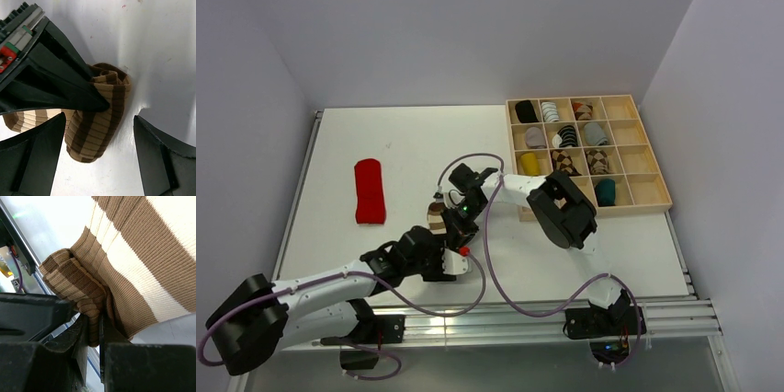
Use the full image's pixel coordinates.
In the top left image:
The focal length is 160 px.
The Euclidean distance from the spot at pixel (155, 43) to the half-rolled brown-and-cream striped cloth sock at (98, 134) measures 97 mm.
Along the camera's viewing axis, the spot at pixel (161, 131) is 100 mm out.
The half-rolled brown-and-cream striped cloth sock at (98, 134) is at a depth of 150 mm.
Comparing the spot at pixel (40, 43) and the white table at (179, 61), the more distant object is the white table at (179, 61).
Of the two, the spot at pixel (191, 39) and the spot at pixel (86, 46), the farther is the spot at pixel (86, 46).
